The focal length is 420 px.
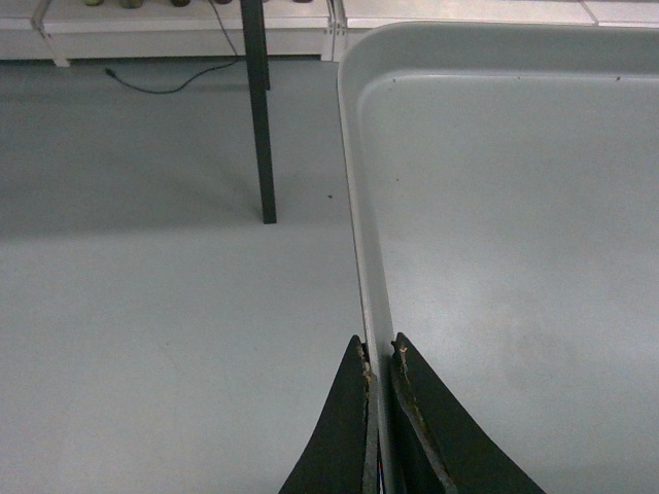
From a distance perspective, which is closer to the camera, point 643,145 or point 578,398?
point 578,398

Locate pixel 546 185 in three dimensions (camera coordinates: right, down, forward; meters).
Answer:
(0.069, -0.023, 0.138)

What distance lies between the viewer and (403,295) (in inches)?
4.49

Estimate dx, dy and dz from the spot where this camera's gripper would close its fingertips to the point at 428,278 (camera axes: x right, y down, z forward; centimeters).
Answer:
(1.7, -1.6, 1.7)

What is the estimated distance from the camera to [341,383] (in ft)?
0.25

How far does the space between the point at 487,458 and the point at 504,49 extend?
0.478 ft

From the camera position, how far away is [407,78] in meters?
0.15

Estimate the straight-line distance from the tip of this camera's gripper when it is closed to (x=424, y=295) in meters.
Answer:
0.02

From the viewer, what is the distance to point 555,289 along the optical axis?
0.12 m

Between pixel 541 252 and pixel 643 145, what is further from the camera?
pixel 643 145

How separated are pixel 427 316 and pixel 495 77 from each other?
0.343ft

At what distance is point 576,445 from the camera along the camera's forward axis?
0.10 meters

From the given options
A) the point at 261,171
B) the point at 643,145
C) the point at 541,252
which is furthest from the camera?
the point at 261,171

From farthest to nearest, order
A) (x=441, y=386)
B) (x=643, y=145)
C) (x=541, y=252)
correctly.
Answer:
(x=643, y=145) > (x=541, y=252) > (x=441, y=386)

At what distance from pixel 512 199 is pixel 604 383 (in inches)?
2.36

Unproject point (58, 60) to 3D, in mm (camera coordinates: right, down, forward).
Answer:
(-938, -654, 1381)

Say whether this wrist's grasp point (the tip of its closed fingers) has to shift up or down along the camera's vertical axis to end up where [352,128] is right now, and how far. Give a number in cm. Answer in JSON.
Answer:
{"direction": "up", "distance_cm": 6.5}

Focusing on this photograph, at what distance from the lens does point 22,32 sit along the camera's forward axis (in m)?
1.29

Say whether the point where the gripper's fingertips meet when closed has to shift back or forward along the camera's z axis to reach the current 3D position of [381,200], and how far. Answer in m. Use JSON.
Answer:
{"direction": "forward", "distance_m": 0.031}

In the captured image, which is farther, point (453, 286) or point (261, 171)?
point (261, 171)

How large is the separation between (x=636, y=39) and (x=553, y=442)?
153mm

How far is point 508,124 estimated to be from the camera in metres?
0.15

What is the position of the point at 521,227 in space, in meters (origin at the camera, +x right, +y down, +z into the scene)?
(0.057, -0.008, 0.128)

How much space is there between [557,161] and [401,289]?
0.258 ft

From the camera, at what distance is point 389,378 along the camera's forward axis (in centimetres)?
9.0

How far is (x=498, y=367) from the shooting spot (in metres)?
0.10
